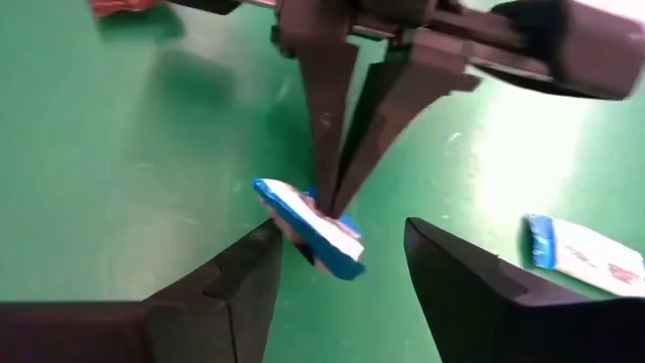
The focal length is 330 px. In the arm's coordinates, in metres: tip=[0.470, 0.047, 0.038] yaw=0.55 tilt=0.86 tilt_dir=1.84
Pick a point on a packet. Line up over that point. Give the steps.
Packet: pixel (306, 227)
Going straight down, the gripper lands at: (317, 262)
Gap right in the picture ≈ -0.016 m
Gap up in the picture ≈ 0.002 m
Picture right, in the arm's axes = (cos(yaw), sin(yaw)) = (cos(0.55), sin(0.55)) = (0.853, 0.523)
Picture up, in the arm's axes = (-sin(yaw), cos(yaw)) = (-0.523, 0.853)
Move = gap right * picture right + gap up * picture up = -0.016 * (0.853, 0.523) + 0.002 * (-0.523, 0.853) = (-0.015, -0.007) m
Goal = tip + move = (0.470, 0.047) + (-0.015, -0.007) = (0.455, 0.040) m
Length of the move = sqrt((-0.015)^2 + (-0.007)^2) = 0.017 m
Lined up before the move (within 0.02 m)? 0.017 < 0.02, so yes
